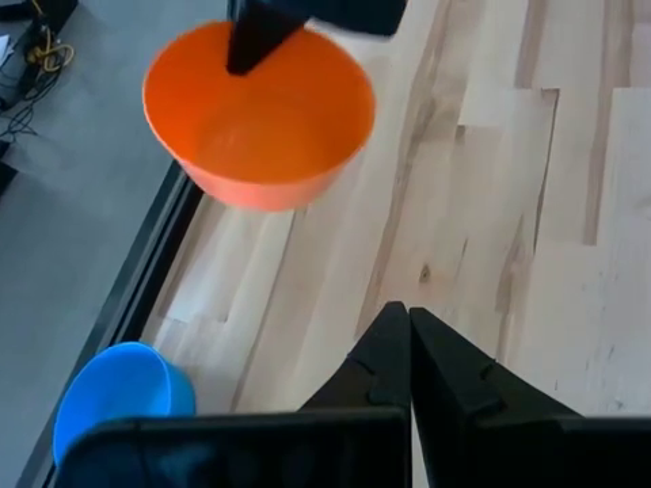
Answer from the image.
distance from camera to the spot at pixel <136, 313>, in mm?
471
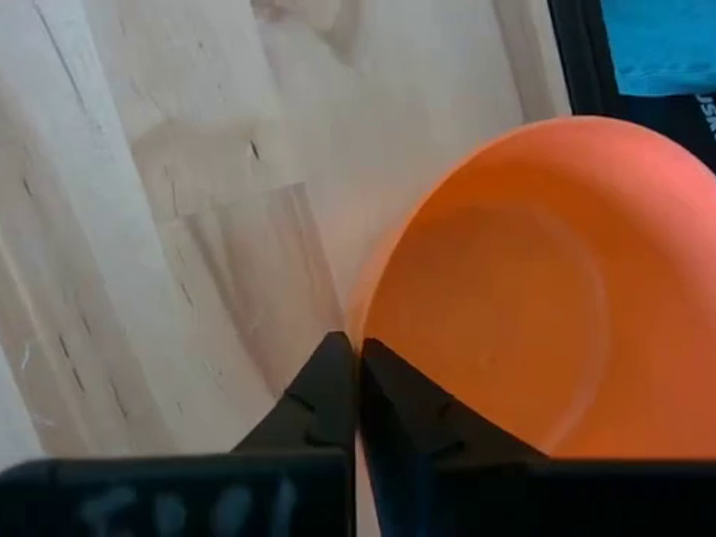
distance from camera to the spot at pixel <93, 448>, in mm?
127
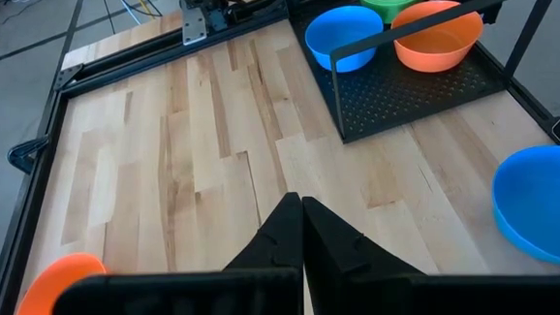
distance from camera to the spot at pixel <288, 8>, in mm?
605
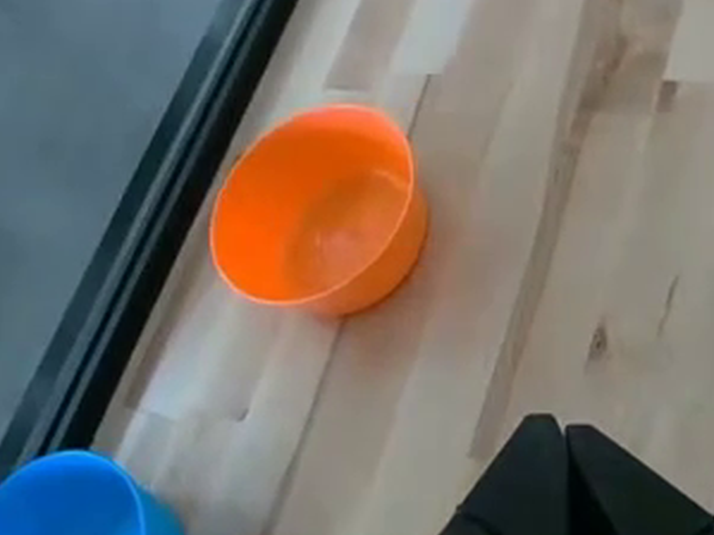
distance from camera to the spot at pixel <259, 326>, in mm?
459
